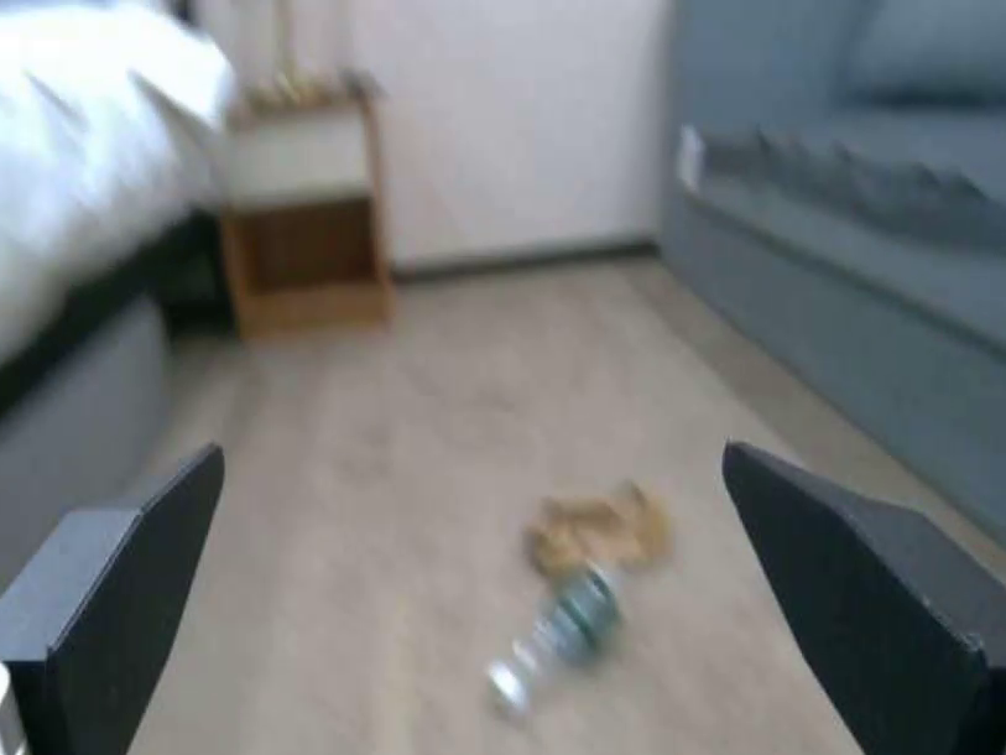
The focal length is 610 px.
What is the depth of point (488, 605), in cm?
74.1
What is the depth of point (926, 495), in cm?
81.6
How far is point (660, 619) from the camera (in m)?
0.693
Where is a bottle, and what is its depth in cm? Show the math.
Location: (574, 623)
Edges: (534, 625), (584, 664)
Size in pixels = sqrt((584 - 534)^2 + (664 - 625)^2) = 63 px
True size ≈ 6.7 cm
Depth = focal length * true size / size in pixels = 610 * 6.7 / 63 = 64.9 cm
